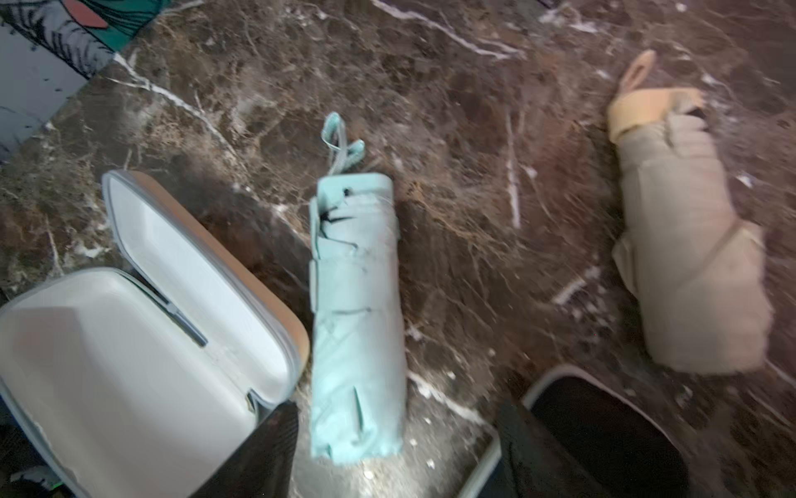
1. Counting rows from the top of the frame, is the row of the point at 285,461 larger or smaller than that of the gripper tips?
Larger
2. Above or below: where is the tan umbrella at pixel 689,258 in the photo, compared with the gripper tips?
Above
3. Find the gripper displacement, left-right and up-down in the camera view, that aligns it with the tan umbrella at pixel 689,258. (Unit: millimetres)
Right: 161 millimeters, up: 19 millimeters
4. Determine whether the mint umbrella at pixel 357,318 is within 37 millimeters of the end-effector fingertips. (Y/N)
N
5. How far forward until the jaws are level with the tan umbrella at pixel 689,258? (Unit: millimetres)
76 millimeters
